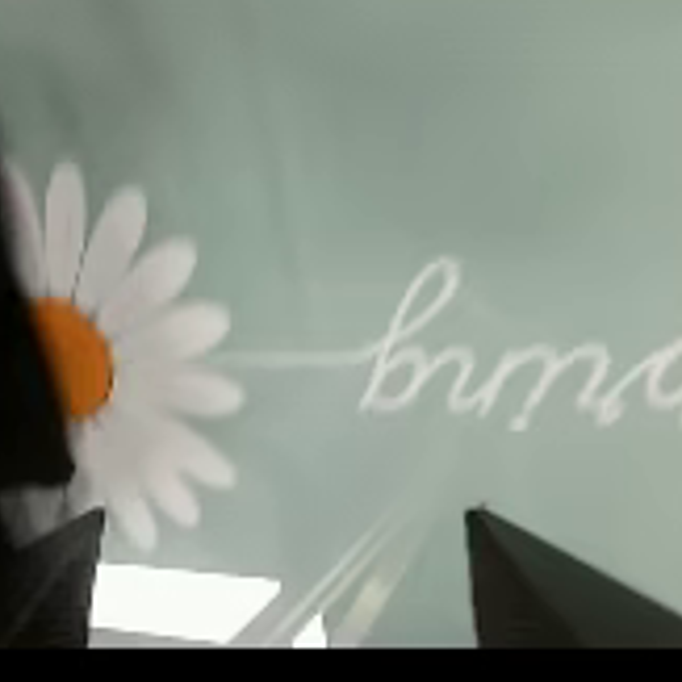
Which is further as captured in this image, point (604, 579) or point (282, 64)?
point (282, 64)

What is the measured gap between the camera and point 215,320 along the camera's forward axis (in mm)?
261

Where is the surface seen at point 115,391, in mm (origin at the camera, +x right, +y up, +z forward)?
(-67, -15, 281)

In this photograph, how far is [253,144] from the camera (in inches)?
9.53

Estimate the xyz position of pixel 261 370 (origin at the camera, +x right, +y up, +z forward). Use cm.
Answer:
(-2.2, -0.8, 25.9)

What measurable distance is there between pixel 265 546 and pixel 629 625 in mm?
146

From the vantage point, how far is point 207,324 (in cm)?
26.3

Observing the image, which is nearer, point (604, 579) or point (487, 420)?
point (604, 579)

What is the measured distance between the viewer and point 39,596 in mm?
151

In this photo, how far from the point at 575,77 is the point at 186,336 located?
0.123 meters

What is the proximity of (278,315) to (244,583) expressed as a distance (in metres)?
0.084

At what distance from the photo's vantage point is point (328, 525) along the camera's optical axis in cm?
26.4

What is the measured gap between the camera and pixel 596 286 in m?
0.216

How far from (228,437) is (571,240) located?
4.36 inches

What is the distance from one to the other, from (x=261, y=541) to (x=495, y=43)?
147mm

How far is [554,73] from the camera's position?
0.208m

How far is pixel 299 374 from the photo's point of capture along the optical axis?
25.5 cm

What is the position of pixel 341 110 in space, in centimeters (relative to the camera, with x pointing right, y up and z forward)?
(0.0, 5.5, 23.0)

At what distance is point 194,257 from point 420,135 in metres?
0.072

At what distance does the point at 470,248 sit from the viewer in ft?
0.739
